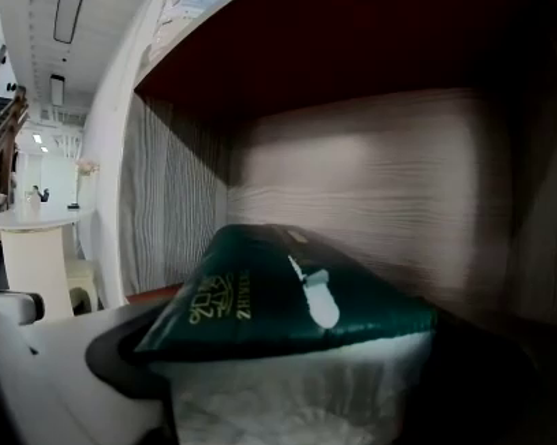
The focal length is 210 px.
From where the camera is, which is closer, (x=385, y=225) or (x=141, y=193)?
(x=385, y=225)

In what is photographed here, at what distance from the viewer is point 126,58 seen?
864 millimetres

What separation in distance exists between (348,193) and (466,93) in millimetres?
129

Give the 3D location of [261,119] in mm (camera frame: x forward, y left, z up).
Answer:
(228, 21, 123)

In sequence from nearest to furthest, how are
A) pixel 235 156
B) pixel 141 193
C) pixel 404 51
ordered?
pixel 404 51, pixel 141 193, pixel 235 156

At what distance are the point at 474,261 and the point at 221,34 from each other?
231 mm

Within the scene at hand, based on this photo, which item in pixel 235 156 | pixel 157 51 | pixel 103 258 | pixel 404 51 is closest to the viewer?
pixel 404 51

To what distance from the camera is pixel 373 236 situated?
0.164m

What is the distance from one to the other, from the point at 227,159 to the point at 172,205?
9.4 centimetres

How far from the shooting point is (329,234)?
18.8 cm

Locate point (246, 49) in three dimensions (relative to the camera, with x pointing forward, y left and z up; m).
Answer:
(0.107, 0.022, 0.111)

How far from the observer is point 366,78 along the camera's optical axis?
12.7 cm

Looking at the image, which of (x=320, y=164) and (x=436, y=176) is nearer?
(x=436, y=176)

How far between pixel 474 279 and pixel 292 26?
0.209m

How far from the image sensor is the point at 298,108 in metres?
0.197

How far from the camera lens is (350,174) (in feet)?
0.564

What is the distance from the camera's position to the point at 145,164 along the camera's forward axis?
0.182 meters

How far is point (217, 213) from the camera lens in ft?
0.862

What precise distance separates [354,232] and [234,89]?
0.551 feet

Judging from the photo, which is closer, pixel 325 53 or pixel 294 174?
pixel 325 53

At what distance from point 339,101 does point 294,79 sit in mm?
53

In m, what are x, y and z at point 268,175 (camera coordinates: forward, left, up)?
(0.227, 0.012, 0.053)

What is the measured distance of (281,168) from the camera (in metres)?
0.215
